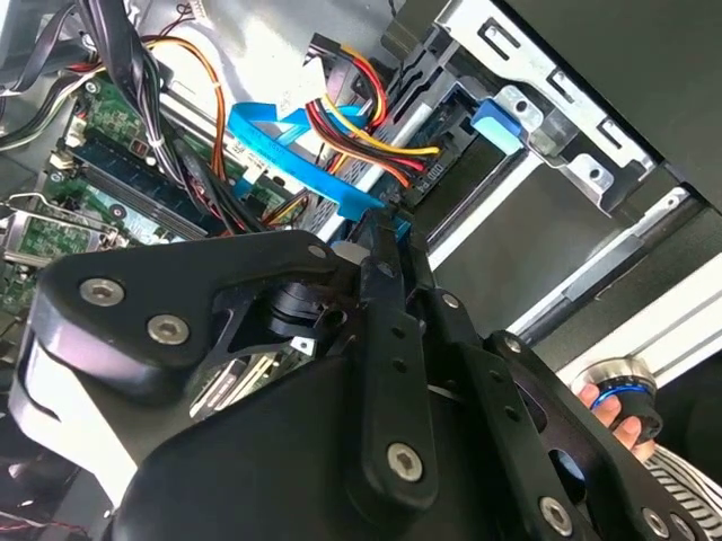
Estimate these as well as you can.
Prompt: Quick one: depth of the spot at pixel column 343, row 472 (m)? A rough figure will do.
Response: 0.06 metres.

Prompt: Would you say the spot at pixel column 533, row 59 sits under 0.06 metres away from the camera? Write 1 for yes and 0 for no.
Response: 0

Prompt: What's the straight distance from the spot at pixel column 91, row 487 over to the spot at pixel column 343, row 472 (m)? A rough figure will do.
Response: 0.34 metres.

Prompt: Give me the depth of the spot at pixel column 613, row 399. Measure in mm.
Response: 386 millimetres.

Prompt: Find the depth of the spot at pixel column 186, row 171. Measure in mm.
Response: 246 millimetres.

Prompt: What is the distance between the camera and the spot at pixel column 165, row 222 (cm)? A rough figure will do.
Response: 31 centimetres.

